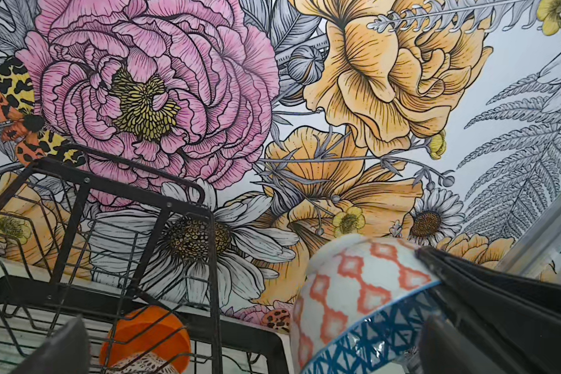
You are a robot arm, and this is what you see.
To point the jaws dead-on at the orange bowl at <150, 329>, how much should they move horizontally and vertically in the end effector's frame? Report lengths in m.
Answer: 0.127 m left; 0.287 m down
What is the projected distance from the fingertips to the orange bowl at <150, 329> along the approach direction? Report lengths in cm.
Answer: 21.8 cm
